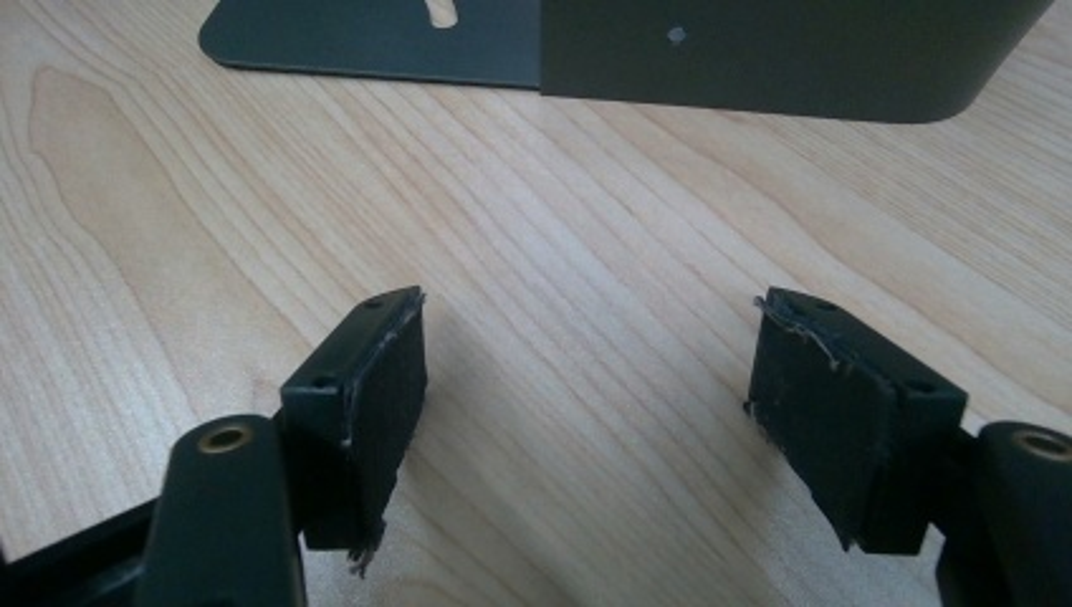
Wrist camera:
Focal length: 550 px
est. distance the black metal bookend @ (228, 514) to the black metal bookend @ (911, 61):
15.9cm
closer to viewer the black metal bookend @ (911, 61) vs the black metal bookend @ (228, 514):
the black metal bookend @ (228, 514)
